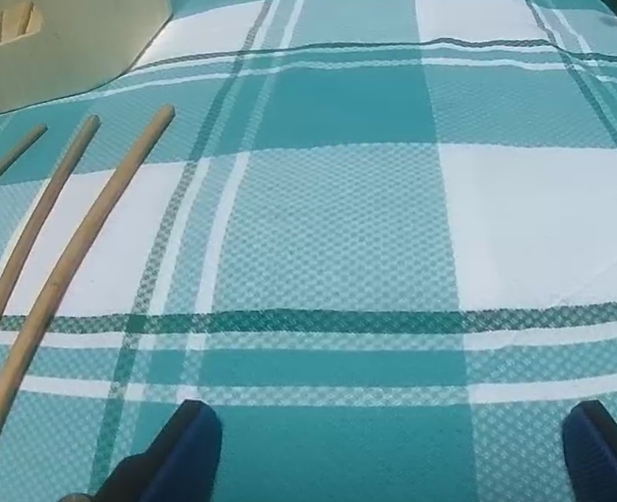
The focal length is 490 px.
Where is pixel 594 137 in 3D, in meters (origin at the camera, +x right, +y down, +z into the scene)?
(0.116, -0.049, 0.171)

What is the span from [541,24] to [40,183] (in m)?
0.288

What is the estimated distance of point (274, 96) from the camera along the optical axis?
8.46 inches

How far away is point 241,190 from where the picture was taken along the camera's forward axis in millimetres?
173

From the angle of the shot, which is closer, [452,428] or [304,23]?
[452,428]

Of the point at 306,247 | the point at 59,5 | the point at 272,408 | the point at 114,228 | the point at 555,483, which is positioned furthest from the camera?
the point at 59,5

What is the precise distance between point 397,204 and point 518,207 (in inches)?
1.61

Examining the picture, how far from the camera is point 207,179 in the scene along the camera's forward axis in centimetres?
18.1

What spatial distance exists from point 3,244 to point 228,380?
0.127m

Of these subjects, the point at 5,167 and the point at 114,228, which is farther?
the point at 5,167

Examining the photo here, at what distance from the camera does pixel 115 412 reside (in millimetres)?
122

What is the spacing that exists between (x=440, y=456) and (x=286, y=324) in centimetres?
5.5

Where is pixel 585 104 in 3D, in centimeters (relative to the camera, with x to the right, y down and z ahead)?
(12.3, -6.8, 18.7)

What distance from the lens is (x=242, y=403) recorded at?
12.0 centimetres

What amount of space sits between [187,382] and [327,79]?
0.155 m

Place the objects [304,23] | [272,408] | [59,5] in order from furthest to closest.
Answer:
[304,23] > [59,5] > [272,408]

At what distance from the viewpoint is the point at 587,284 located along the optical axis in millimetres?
126

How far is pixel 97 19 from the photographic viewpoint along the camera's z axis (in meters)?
0.231

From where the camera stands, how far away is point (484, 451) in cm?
10.1

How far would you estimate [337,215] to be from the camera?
158mm

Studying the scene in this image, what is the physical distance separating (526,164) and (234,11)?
0.230 meters

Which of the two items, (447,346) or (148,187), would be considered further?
(148,187)

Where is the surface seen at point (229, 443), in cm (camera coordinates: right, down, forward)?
(-2.1, 4.7, 11.3)
